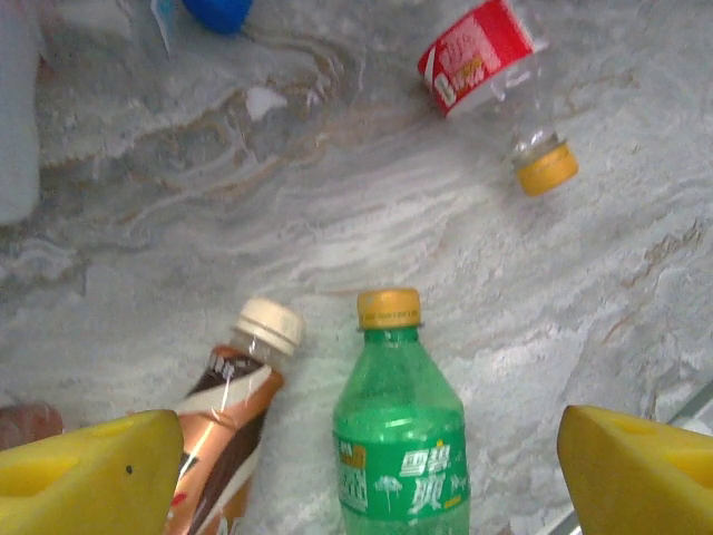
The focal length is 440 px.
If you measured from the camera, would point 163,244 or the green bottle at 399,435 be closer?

green bottle at 399,435

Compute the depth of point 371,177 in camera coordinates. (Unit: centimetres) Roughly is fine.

25

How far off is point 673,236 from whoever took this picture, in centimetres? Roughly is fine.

28

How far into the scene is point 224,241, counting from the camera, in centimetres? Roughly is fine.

23

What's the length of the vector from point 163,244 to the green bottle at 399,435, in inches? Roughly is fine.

6

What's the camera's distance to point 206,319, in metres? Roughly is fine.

0.22

